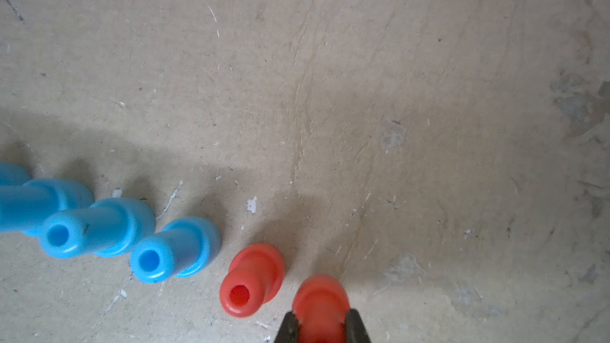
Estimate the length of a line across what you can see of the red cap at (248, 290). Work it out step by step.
Physical size: about 3.3 cm
Edges: (237, 317), (269, 244)
Size in the image = sqrt((269 - 237)^2 + (317 - 244)^2) = 80 px
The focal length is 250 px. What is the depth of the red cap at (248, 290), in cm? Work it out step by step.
Depth = focal length * physical size / size in the image = 250 * 3.3 / 80 = 10.3 cm
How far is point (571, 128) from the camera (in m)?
0.146
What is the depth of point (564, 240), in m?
0.141
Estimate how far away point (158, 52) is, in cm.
13.9
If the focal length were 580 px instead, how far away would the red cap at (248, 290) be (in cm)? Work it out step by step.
Depth = focal length * physical size / size in the image = 580 * 3.3 / 80 = 23.9 cm
